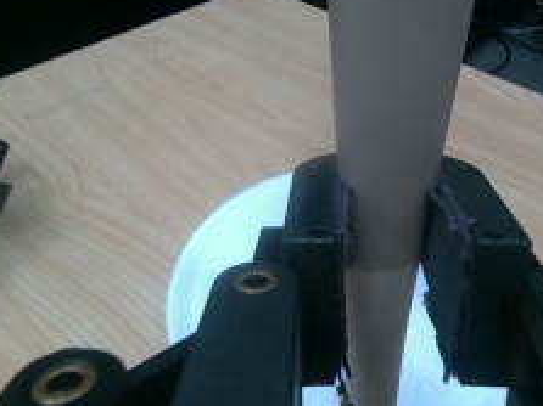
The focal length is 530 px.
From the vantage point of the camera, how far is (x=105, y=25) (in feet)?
5.276

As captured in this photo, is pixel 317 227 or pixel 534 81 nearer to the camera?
pixel 317 227

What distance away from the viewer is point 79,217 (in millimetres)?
368

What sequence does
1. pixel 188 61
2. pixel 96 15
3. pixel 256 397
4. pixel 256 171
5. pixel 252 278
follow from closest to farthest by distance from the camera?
pixel 256 397, pixel 252 278, pixel 256 171, pixel 188 61, pixel 96 15

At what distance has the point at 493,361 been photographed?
0.258ft

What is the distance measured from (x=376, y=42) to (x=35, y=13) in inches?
62.94

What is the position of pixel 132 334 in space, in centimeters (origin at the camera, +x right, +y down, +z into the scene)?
(-7.4, 7.1, 29.8)

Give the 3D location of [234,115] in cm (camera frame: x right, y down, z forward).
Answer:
(-3.0, -7.4, 44.9)

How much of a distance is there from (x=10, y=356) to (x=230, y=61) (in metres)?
0.327

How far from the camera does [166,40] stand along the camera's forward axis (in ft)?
1.817

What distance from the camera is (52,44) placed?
1536 millimetres

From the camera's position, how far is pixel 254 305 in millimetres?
69

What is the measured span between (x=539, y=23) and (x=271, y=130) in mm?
1878

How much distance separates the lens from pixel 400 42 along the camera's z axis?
0.070m

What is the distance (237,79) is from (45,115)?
6.51 inches

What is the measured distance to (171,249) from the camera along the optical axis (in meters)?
0.343

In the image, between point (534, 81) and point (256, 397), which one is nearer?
point (256, 397)

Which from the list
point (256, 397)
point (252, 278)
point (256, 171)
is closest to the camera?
point (256, 397)

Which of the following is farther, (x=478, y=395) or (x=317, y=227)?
(x=478, y=395)

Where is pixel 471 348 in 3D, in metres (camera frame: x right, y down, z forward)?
(0.030, 0.022, 0.078)

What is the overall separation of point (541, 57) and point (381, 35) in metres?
1.920

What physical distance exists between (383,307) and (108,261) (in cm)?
26.4

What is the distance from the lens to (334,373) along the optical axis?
0.083 meters
